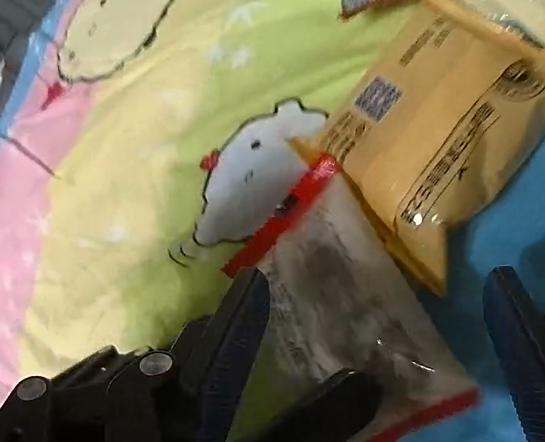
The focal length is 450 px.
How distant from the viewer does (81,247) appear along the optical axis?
277 mm

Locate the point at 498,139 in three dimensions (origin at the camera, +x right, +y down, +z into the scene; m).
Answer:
(0.067, -0.024, 0.121)

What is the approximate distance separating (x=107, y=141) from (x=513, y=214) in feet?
0.81

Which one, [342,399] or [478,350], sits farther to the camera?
[478,350]

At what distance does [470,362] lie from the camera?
0.13 meters

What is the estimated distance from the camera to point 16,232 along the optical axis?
32.7 centimetres

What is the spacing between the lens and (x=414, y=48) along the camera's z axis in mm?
144

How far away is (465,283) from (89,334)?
0.21 m

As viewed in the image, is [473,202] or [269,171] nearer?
[473,202]

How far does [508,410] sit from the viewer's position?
120mm

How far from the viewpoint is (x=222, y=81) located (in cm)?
23.8

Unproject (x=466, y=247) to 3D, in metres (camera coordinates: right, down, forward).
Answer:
(0.065, 0.010, 0.144)

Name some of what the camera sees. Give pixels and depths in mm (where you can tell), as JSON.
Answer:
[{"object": "clear packet", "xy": [339, 303]}, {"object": "sheet", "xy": [163, 171], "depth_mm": 248}, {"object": "yellow bag", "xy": [456, 127], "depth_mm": 125}]

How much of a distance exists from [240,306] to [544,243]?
0.10 metres

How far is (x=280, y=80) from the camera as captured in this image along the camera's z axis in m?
0.21

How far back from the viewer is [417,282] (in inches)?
5.80

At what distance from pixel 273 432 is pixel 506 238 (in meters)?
0.10

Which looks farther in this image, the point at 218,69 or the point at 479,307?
the point at 218,69
